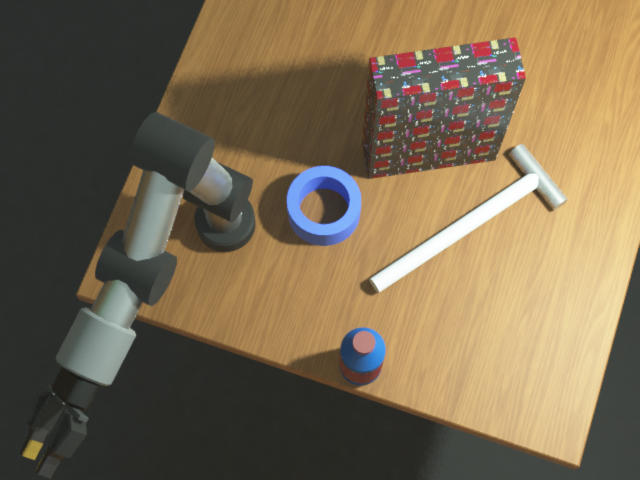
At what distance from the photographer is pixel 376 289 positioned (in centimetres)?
165.8

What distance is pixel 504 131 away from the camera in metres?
1.635

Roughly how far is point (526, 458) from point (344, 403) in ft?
1.361

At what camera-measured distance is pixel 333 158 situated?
1.738 meters

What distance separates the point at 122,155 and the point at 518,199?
1274 mm

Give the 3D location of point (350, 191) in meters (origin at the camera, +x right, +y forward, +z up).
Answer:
(0.045, 1.668, 0.072)

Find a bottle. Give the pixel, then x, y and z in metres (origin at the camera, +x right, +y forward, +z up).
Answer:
(361, 356), at (0.056, 1.518, -0.157)

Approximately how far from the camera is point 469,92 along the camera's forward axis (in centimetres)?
149.4

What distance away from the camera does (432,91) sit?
4.833 feet

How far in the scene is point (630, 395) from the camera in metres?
2.512

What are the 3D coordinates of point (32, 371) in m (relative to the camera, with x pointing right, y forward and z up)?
(-0.644, 2.529, -0.295)

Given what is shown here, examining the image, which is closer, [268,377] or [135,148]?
[135,148]

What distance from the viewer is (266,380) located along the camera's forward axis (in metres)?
2.523

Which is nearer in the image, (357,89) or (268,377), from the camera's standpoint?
(357,89)

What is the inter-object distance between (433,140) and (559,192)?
219 millimetres

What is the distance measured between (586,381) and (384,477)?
3.015 feet

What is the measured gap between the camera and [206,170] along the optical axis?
133.0 centimetres

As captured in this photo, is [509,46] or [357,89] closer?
[509,46]
